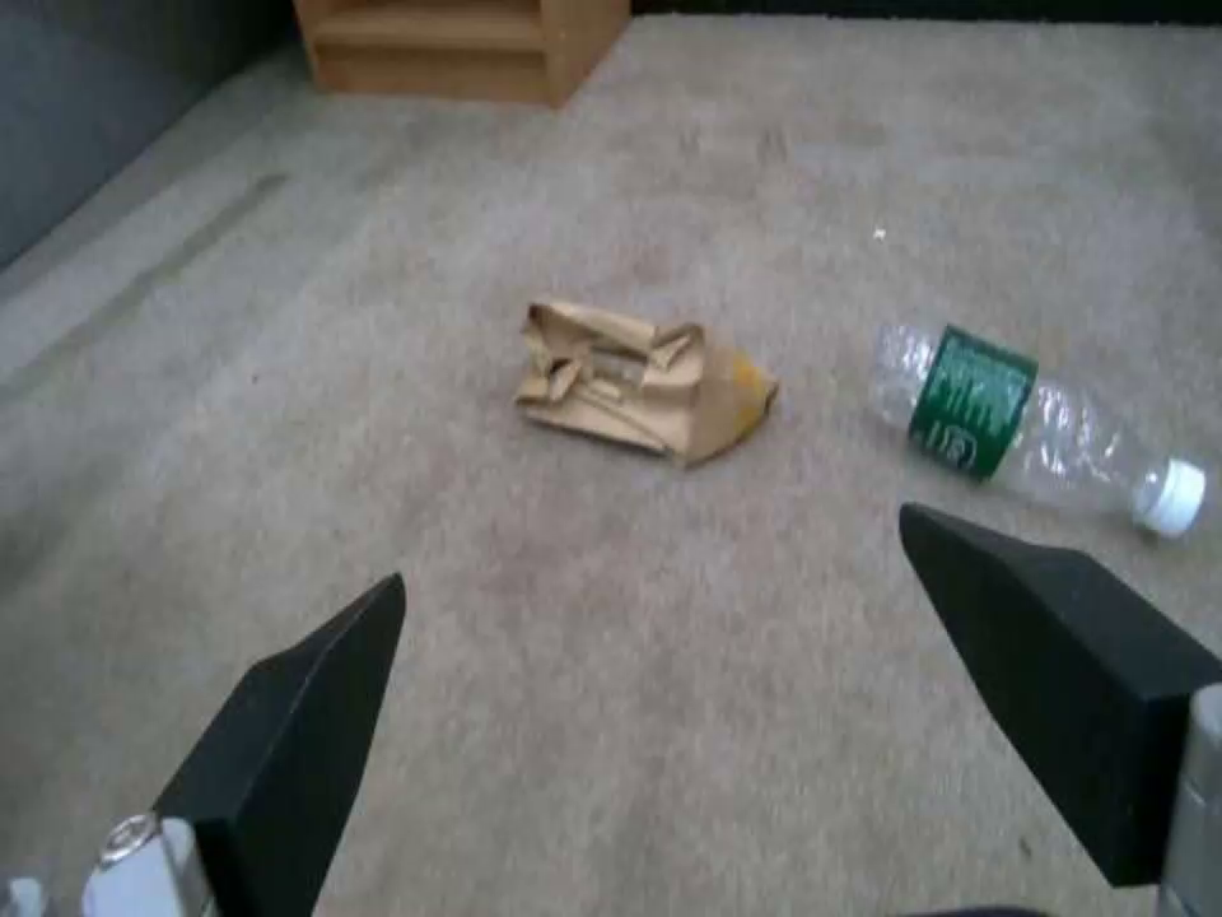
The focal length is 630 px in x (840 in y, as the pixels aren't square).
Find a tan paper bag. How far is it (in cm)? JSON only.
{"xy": [637, 377], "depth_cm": 40.9}
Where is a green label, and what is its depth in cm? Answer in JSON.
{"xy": [1007, 410], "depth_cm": 34.9}
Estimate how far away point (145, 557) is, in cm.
40.6
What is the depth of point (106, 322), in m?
0.585
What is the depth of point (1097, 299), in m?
0.479
